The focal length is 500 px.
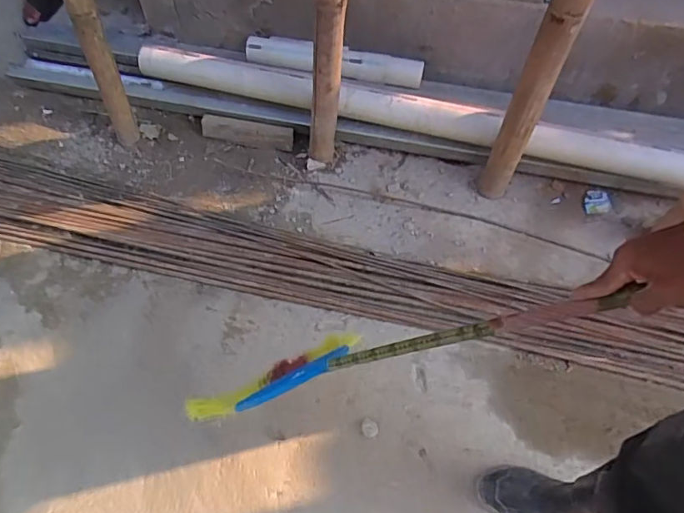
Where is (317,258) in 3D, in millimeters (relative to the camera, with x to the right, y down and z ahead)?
(-65, 4, 1276)

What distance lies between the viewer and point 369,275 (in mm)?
1262

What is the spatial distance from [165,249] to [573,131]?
1086mm

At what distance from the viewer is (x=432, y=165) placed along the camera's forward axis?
144.2 cm

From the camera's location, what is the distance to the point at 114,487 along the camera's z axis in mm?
1041

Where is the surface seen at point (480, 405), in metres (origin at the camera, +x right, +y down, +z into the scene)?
(0.302, 0.327, 1.146)

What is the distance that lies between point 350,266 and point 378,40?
2.151 feet

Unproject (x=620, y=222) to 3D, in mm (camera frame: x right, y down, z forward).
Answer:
(731, -91, 1368)

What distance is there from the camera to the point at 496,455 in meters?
1.096

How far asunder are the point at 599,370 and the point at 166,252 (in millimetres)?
1069

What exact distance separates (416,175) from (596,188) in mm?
488

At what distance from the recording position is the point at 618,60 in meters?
1.364

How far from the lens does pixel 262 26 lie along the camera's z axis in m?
1.551

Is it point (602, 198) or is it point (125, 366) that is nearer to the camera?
point (125, 366)

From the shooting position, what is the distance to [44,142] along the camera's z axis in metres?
1.518

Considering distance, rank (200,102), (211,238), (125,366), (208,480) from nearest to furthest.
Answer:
(208,480), (125,366), (211,238), (200,102)

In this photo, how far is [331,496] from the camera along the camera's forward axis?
3.413 ft

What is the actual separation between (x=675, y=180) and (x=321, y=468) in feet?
3.721

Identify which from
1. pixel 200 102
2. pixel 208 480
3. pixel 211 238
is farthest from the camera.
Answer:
pixel 200 102

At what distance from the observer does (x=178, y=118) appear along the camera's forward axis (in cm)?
155.6

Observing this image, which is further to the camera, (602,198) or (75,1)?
(602,198)

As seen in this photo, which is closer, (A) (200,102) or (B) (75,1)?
(B) (75,1)

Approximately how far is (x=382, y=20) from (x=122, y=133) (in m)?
0.855
